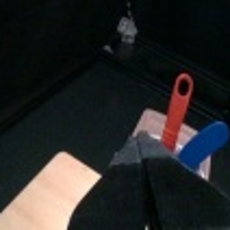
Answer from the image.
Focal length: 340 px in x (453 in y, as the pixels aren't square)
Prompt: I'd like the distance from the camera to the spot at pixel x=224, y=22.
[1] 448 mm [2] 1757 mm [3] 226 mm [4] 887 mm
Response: [4] 887 mm

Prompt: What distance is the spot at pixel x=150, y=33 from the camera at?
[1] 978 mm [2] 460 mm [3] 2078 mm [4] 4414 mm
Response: [1] 978 mm

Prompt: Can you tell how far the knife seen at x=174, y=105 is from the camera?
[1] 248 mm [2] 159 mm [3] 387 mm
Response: [3] 387 mm

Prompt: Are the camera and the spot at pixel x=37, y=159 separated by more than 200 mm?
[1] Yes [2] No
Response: [1] Yes

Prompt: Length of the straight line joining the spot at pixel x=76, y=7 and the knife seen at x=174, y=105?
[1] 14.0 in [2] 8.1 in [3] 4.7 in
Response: [1] 14.0 in

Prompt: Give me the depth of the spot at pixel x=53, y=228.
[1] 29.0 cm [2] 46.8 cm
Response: [1] 29.0 cm

